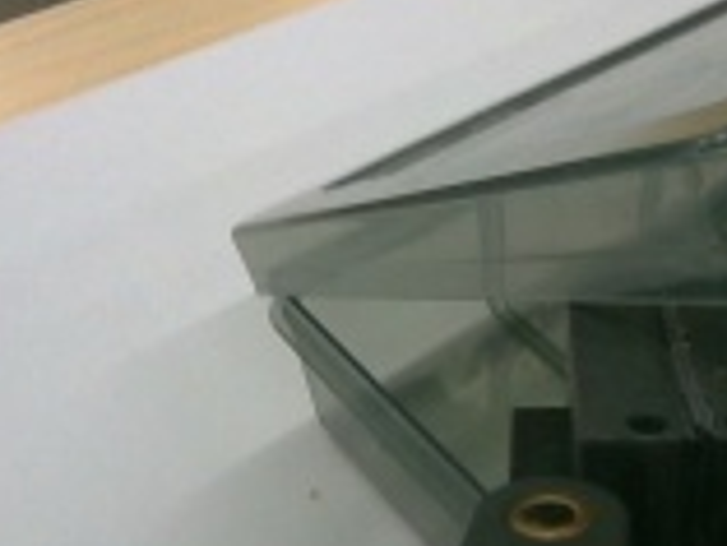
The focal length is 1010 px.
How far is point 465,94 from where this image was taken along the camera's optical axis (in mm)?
294

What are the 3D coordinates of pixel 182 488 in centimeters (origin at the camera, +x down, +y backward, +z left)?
(4.2, -20.5, 3.4)

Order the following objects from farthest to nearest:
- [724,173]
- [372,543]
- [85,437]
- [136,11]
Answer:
[136,11] > [85,437] > [372,543] > [724,173]

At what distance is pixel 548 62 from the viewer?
303 millimetres

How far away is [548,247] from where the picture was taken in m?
0.10

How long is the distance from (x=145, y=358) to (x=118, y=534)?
45 millimetres

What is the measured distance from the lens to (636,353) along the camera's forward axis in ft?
0.29

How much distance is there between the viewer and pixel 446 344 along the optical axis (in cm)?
22.0

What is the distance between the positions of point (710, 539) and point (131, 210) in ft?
0.71

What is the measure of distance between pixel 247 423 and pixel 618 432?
147mm

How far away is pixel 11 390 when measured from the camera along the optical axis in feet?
0.76

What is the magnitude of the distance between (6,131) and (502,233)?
232mm

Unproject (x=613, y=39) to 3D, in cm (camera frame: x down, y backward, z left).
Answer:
(-7.4, -30.9, -7.9)

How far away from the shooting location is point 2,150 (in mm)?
297

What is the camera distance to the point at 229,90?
0.31 meters

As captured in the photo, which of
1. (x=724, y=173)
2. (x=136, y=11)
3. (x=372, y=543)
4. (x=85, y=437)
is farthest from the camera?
(x=136, y=11)

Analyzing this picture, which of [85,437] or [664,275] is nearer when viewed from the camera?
[664,275]

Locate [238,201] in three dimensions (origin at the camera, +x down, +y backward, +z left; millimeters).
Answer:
(-18, -269, 30)

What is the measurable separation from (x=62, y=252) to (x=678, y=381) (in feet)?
0.67

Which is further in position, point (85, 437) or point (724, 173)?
point (85, 437)

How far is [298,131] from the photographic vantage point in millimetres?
289
